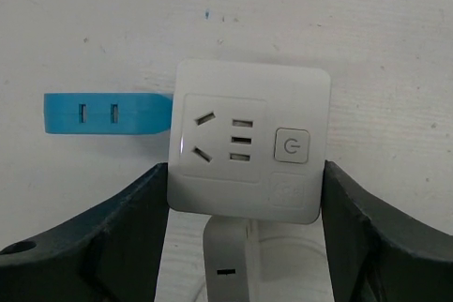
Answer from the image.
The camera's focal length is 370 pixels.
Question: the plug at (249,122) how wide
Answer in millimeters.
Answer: 56 millimeters

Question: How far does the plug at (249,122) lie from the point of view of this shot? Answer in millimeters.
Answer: 131 millimeters

